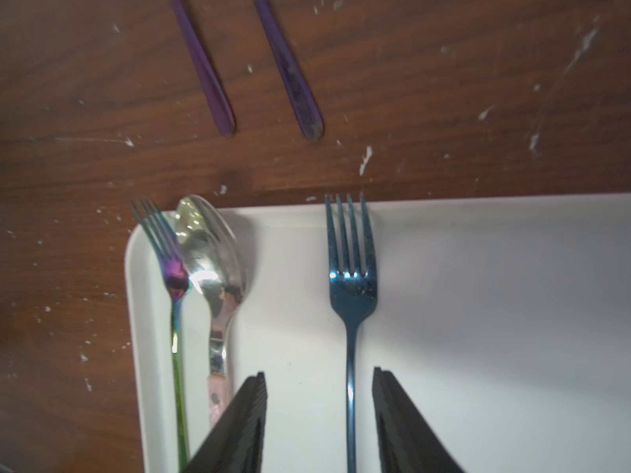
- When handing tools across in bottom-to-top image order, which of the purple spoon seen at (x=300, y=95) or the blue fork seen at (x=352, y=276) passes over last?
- the purple spoon
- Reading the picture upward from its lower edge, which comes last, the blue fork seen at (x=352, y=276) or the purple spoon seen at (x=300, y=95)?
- the purple spoon
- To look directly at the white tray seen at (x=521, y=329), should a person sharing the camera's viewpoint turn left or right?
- right
